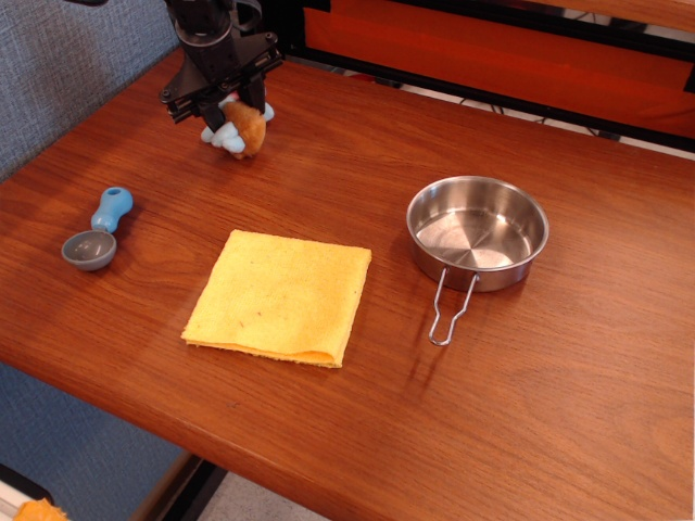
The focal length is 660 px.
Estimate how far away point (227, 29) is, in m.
0.463
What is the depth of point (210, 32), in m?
0.458
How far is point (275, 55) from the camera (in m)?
0.532
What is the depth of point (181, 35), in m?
0.463
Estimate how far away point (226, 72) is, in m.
0.502
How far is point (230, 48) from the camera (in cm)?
48.5
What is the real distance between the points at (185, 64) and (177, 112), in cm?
3.7
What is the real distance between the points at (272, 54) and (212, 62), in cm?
6.2
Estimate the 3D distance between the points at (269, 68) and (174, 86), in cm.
8.0
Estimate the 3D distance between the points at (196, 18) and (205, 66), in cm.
4.3
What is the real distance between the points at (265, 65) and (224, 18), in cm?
6.9
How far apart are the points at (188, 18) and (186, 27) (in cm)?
0.9
